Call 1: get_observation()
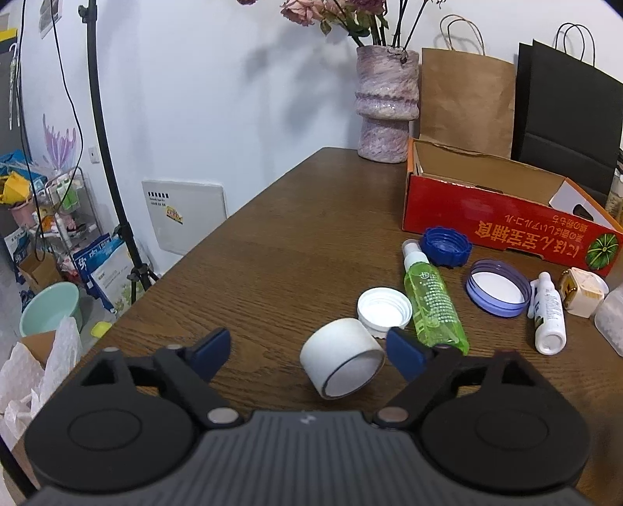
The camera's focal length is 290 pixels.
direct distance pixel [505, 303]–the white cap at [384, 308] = 11.0 cm
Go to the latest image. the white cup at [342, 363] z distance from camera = 13.9 cm
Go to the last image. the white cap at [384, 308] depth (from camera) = 20.6 cm
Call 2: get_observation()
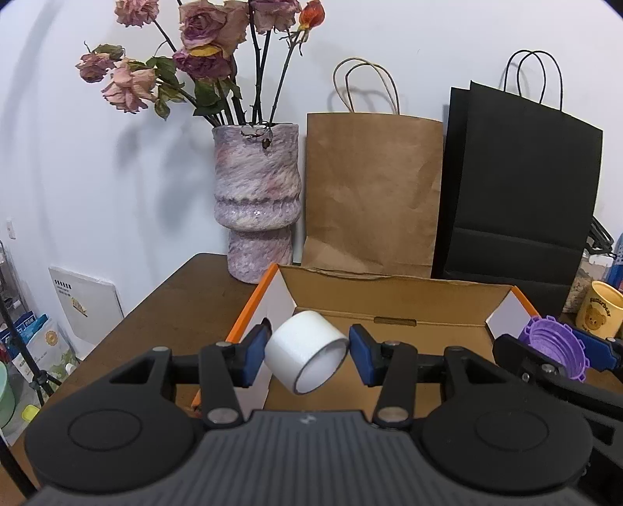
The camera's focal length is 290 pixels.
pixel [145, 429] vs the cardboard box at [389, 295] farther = the cardboard box at [389, 295]
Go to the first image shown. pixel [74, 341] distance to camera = 62.5 cm
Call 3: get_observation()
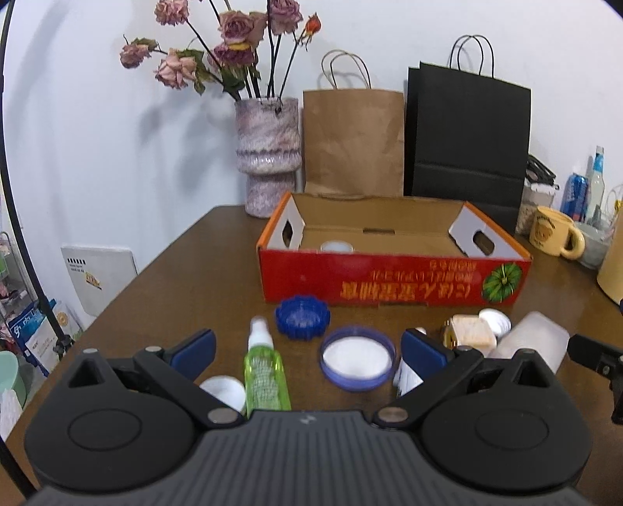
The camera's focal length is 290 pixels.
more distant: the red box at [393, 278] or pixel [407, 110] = pixel [407, 110]
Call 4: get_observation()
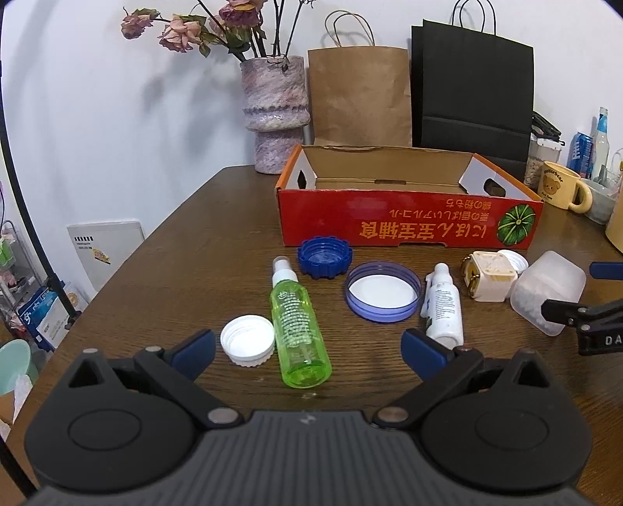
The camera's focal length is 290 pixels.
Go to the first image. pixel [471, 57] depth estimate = 40.6 cm
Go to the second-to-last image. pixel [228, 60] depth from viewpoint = 37.5 cm
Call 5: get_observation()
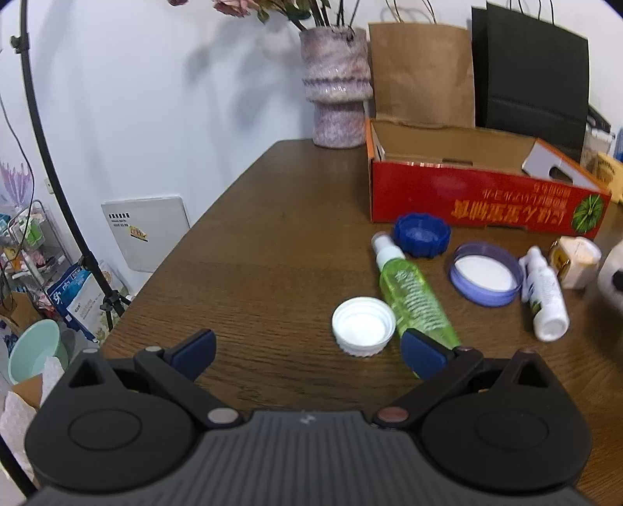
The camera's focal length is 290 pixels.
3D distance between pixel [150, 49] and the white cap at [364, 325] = 83.7 cm
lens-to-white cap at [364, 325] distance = 17.9 cm
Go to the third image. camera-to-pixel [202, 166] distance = 66.1 cm
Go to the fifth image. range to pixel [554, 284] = 16.6 cm
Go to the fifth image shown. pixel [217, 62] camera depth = 55.4 cm
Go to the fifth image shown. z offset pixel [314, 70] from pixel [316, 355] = 25.4 cm
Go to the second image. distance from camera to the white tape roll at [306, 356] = 13.0 cm
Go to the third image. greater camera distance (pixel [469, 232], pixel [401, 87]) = pixel [401, 87]
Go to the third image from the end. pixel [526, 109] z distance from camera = 40.0 cm
